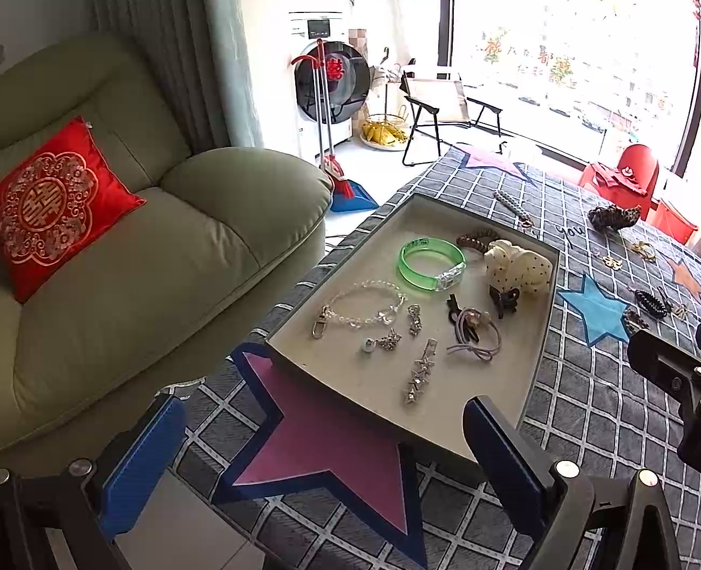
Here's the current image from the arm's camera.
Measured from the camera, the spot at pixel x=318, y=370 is 282 mm away.
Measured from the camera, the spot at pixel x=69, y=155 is 581 mm away.
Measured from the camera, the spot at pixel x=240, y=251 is 560 mm away.
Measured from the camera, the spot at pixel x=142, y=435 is 74 mm away.
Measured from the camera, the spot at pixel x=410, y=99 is 1480 mm away.
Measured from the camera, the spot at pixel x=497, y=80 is 1752 mm away.
